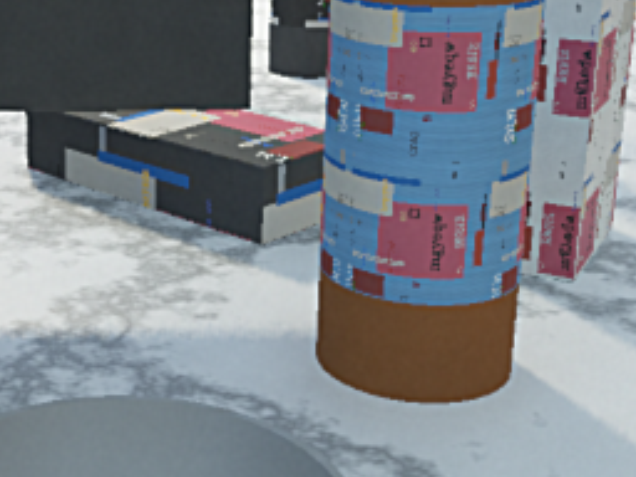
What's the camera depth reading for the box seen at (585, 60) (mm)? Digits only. 590
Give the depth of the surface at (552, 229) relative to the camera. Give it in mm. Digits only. 620
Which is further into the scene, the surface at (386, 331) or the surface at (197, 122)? surface at (197, 122)
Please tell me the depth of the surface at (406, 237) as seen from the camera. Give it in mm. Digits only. 481
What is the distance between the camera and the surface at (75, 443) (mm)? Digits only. 406
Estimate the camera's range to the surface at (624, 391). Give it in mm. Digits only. 524
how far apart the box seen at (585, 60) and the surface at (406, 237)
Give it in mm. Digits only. 158
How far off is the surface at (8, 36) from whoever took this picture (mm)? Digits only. 583
